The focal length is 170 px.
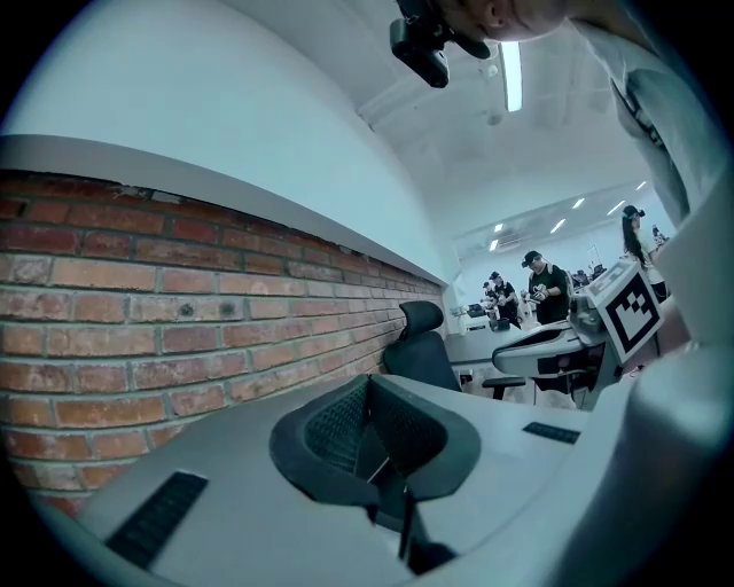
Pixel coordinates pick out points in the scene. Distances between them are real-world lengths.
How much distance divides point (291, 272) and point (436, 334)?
0.946 meters

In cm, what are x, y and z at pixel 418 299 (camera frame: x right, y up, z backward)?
(44.3, -6.7, -142.7)

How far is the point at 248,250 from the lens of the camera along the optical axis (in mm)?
394

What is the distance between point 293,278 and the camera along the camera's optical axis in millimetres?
494

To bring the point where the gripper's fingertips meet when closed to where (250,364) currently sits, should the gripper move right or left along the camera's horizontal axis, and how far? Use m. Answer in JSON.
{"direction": "left", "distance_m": 0.268}

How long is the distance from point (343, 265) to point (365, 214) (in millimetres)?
224

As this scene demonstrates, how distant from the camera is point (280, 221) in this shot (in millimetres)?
434

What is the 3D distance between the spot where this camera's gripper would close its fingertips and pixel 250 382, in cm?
37.2

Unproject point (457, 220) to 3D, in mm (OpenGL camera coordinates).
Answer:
(1463, 1142, -2477)

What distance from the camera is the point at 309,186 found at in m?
0.425

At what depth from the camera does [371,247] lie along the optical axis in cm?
71.7

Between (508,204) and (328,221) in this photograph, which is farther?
(508,204)

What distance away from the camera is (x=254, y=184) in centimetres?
28.7

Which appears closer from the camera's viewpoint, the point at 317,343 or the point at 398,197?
the point at 317,343

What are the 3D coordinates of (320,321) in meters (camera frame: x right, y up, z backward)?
(-0.144, -0.095, -0.541)

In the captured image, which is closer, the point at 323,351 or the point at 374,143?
the point at 323,351

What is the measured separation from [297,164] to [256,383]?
574 millimetres

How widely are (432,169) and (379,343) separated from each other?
2875 millimetres

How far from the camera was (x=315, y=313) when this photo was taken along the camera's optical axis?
53.5 cm

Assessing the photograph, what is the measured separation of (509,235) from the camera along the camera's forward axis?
13.350ft

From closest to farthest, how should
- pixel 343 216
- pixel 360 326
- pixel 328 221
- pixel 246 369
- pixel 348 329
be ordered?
pixel 246 369 < pixel 328 221 < pixel 343 216 < pixel 348 329 < pixel 360 326

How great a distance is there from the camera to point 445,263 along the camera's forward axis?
2.535 m

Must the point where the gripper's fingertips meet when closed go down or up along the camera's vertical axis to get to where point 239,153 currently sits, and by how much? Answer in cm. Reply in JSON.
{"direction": "up", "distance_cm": 34.9}

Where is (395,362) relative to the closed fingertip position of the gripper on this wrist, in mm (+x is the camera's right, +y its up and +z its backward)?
(126, -268, -637)

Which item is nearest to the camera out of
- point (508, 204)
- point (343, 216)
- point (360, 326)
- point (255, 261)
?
point (255, 261)

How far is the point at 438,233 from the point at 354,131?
2.168 metres

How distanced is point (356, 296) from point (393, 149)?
2280 millimetres
